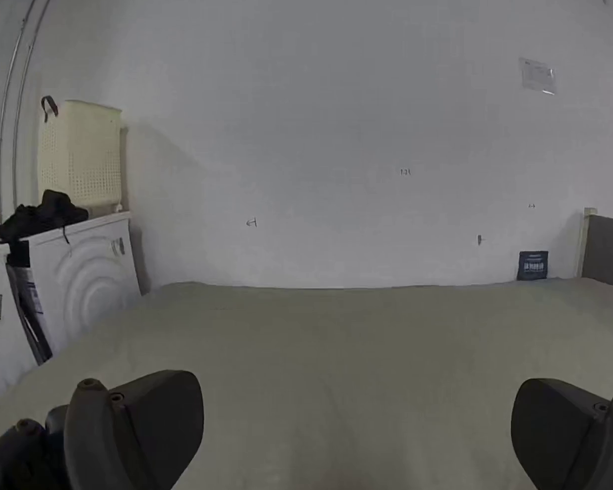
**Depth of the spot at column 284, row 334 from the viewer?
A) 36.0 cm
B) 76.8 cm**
B)

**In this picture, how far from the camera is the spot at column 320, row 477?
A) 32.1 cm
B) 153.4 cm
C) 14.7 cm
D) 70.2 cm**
A)

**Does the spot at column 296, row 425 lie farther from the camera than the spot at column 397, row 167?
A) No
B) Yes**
A)

